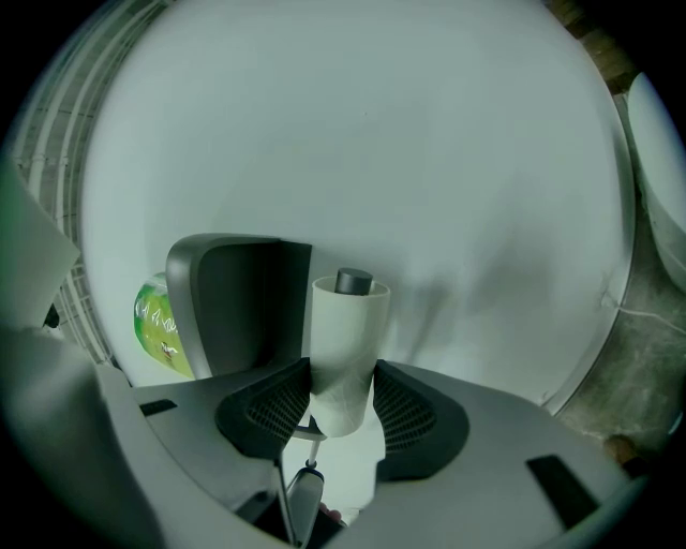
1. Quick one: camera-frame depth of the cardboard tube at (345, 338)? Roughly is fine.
Around 0.07 metres.
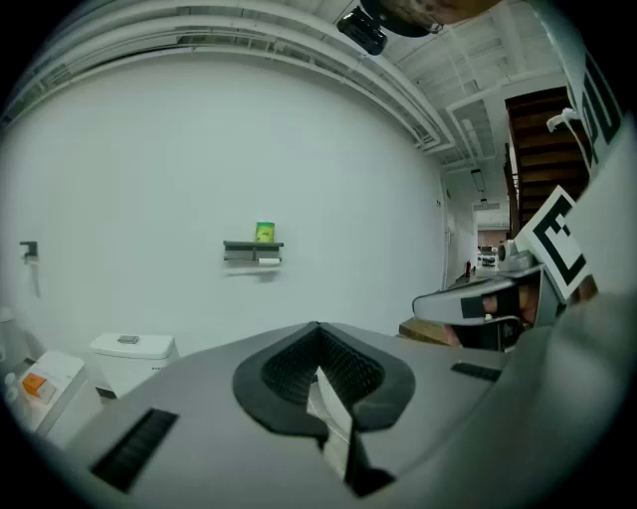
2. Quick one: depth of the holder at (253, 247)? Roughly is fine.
Around 0.69 metres.
